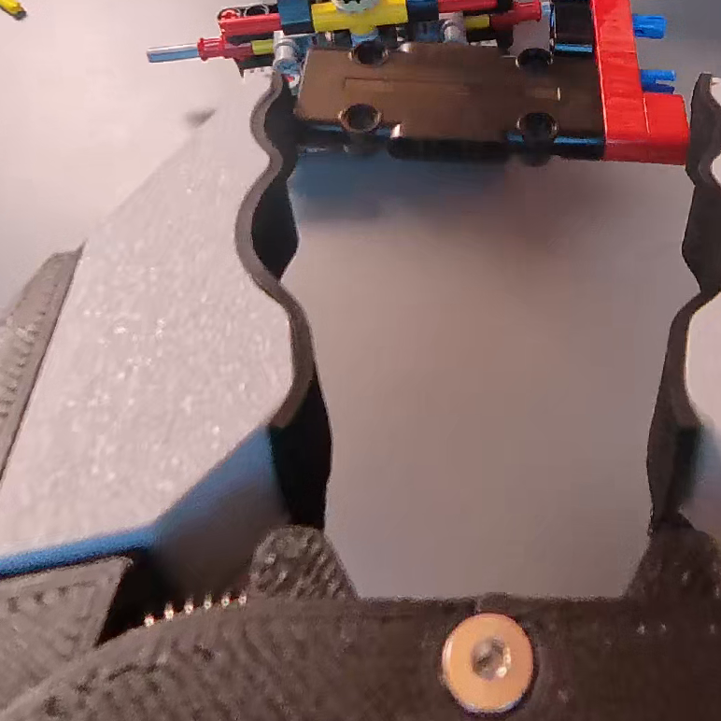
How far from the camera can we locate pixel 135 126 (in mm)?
235

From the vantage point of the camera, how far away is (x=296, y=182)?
21.8 cm

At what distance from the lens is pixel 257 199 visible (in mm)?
101

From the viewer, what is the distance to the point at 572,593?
169mm

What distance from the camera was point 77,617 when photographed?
2.67 inches

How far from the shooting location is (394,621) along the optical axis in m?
0.060

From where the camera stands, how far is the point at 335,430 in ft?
0.624

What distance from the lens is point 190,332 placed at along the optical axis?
0.086 metres
